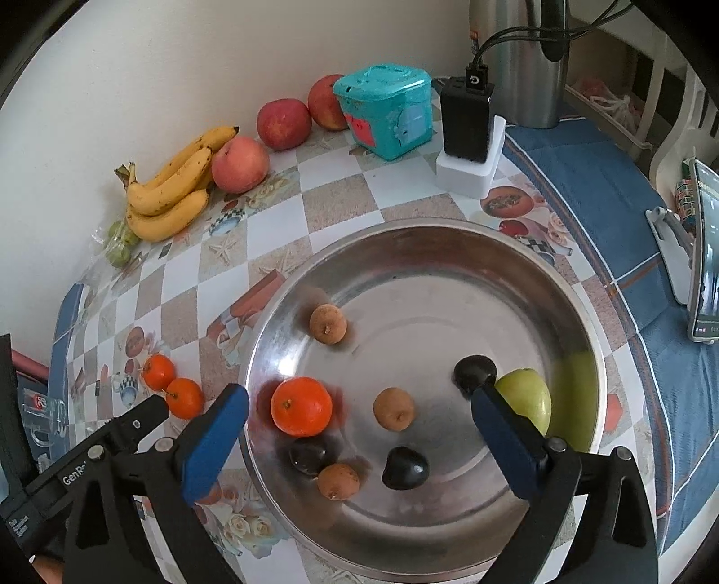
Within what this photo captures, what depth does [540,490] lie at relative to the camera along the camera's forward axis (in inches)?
1.98

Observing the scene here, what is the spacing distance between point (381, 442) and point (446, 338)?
0.08 meters

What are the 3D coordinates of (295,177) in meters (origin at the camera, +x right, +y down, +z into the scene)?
(-0.071, -0.148, 0.280)

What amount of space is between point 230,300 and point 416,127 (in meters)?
0.25

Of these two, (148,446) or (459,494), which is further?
(148,446)

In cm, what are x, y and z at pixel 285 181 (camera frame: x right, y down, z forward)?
(-8.2, -14.5, 28.2)

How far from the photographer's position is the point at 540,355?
152 mm

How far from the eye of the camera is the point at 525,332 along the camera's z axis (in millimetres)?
161

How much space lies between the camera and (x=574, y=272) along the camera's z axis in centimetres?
16.6

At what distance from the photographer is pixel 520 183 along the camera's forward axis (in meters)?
0.21

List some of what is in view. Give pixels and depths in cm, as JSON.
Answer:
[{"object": "orange", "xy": [301, 407], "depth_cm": 15.3}, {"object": "green apple", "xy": [528, 395], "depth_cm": 11.9}, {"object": "steel bowl", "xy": [450, 243], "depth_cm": 17.8}, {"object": "teal box", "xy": [387, 112], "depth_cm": 20.1}]

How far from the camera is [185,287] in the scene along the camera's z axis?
261mm

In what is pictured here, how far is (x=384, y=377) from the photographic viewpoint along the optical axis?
0.18m

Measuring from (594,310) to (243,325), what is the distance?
0.940 ft

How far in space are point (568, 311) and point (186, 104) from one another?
1.681 ft

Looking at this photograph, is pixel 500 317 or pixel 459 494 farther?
pixel 500 317

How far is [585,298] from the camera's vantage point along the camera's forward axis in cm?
15.6

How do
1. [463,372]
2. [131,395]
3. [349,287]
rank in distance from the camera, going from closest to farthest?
[463,372] → [349,287] → [131,395]
